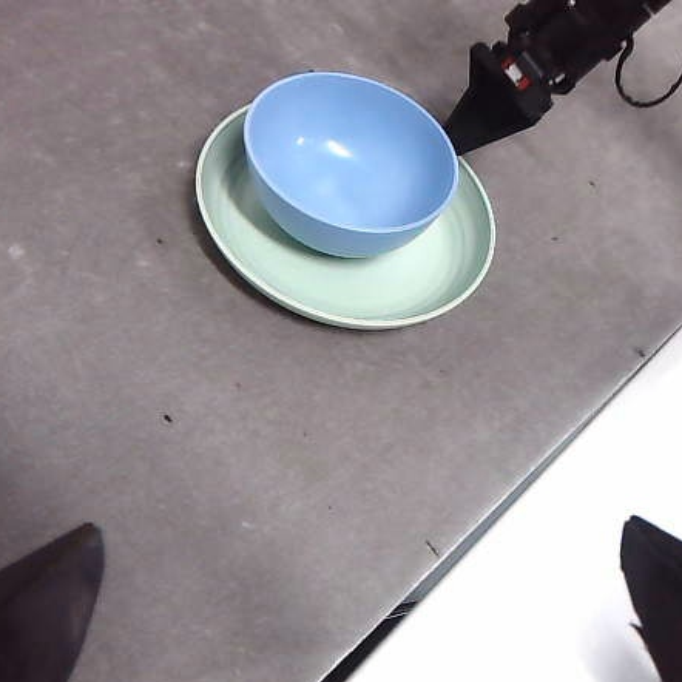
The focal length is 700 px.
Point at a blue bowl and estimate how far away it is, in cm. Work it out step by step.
Location: (355, 170)
Edges: (271, 87), (418, 233)
Span in pixels = sqrt((418 - 271)^2 + (233 - 87)^2) = 207 px
Real span ≈ 13.4 cm
Distance = focal length * real span / span in pixels = 700 * 13.4 / 207 = 45.3 cm
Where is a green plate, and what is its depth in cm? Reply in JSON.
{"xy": [412, 284], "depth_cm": 46.4}
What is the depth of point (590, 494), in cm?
41.8
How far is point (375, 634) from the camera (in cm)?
34.9
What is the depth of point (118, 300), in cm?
40.3
